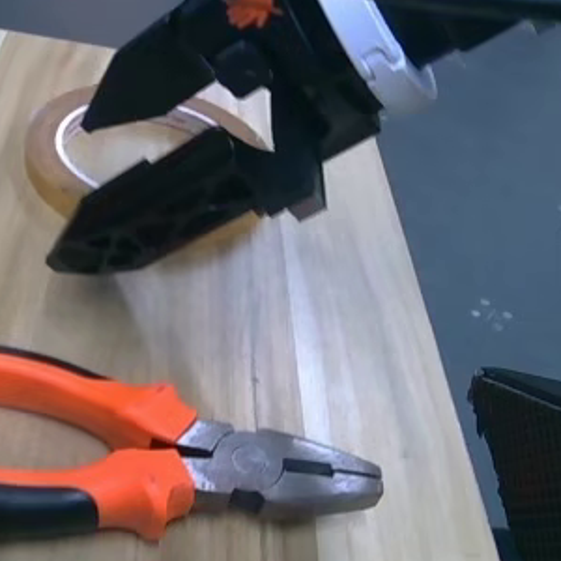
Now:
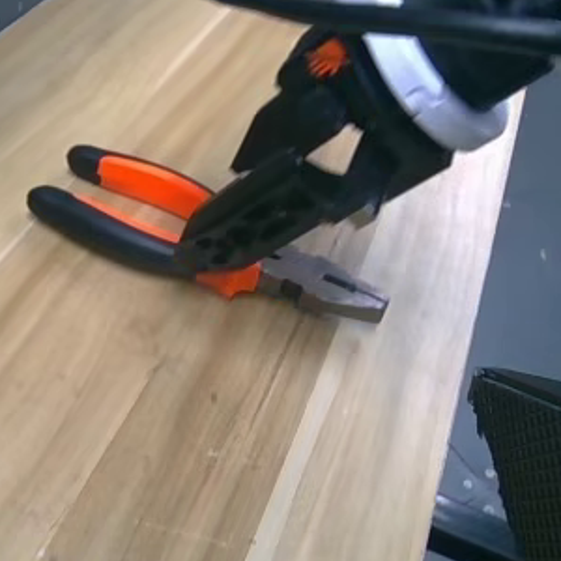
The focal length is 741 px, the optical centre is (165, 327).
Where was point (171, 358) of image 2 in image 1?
out of view
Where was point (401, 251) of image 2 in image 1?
[337, 366]
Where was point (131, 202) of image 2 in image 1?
out of view
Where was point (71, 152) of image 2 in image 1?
out of view
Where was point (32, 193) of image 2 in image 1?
out of view
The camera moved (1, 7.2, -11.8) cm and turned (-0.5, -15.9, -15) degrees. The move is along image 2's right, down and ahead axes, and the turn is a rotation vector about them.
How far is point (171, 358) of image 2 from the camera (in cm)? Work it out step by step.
Same point in image 1: out of view, so can't triangulate
Depth by eye ≈ 28.7 cm
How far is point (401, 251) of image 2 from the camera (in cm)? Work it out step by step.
Same point in image 1: (337, 366)
Lens distortion: small
Corrected for the turn = (337, 366) rotated by (0.5, 15.9, 15) degrees = (555, 440)
Disparity in y = 440 - 251 = 189 px
Pixels from centre = 440 - 327 = 113 px
Depth = (focal length · move down - pixels from centre · move ahead) / disparity = (741 · 7.2 - 113 · (-11.8)) / 189 = (5335.2 - (-1333.4)) / 189 = 6668.6 / 189 = 35.3 cm
